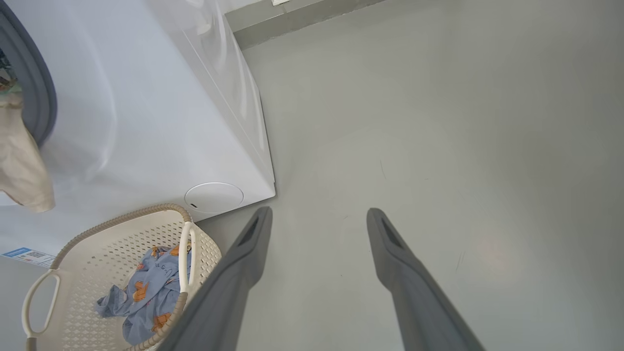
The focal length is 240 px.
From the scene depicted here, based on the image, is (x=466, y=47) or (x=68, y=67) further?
(x=466, y=47)

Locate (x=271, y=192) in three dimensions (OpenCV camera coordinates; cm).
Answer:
(-8.0, 3.5, 49.0)

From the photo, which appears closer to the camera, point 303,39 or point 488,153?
point 488,153

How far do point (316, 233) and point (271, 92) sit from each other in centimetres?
47.3

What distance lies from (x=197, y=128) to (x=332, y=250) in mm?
296

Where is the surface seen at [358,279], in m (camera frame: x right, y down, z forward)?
(0.078, 0.172, 0.396)

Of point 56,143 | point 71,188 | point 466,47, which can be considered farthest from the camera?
point 466,47

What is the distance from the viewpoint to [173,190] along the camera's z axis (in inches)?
16.42

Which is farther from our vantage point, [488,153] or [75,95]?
[488,153]

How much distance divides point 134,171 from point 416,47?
0.764 meters

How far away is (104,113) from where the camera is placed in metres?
0.291

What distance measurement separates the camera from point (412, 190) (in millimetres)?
457

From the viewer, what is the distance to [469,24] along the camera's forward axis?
0.700 meters

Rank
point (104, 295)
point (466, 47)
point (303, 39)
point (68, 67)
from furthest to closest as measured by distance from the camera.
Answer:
point (303, 39) > point (466, 47) > point (104, 295) > point (68, 67)

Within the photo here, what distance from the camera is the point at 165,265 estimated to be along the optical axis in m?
0.460

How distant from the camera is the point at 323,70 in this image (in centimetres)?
73.8

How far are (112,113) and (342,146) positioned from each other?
413mm

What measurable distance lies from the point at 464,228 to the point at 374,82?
43.6 cm

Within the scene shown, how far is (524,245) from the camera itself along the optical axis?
36.6cm

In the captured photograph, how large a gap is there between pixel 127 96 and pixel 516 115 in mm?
680

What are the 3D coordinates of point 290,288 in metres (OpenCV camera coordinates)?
(-0.034, 0.195, 0.414)

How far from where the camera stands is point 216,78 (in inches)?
13.64

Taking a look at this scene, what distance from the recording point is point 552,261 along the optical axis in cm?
34.5
